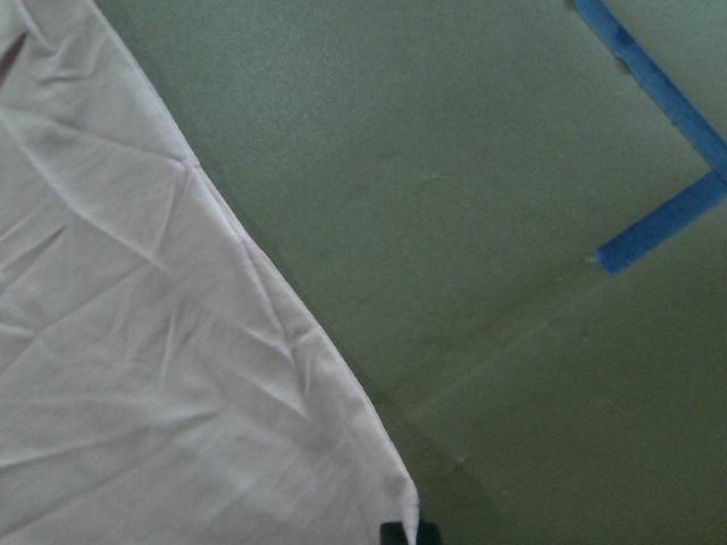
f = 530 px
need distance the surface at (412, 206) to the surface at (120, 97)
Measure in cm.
10.9 cm
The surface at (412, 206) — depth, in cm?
17.6 cm
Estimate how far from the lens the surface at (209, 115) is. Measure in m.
0.184 m
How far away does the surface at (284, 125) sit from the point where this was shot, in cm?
18.3 cm
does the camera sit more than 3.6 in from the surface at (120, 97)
yep
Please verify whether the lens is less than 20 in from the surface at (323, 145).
yep
